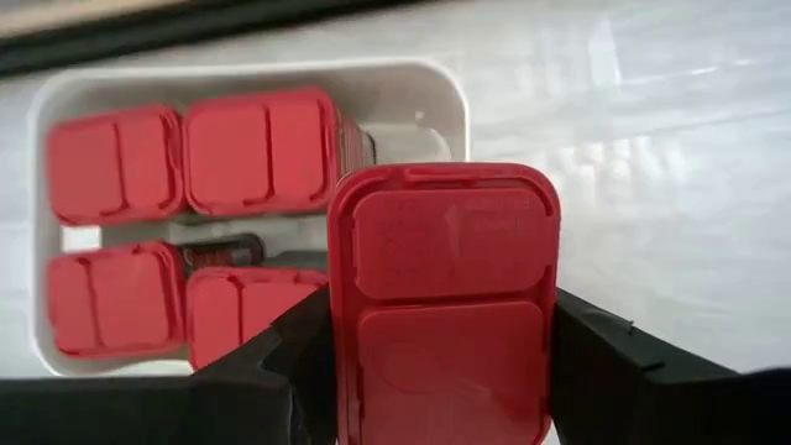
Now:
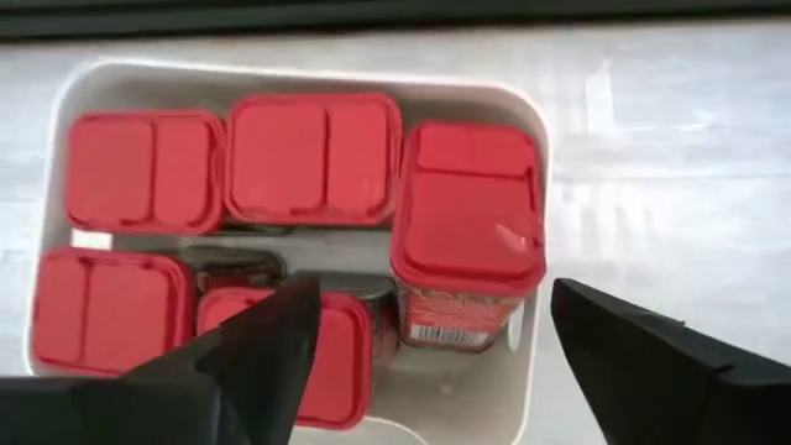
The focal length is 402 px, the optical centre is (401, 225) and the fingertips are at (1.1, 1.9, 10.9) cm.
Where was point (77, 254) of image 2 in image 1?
[73, 257]
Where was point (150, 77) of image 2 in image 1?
[115, 85]
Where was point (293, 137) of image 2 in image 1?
[239, 133]
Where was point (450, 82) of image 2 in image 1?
[388, 64]
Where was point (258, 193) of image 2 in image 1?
[214, 189]
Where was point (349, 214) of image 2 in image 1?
[294, 201]
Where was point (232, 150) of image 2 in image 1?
[188, 149]
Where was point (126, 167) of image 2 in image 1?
[99, 166]
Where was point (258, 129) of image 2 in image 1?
[209, 128]
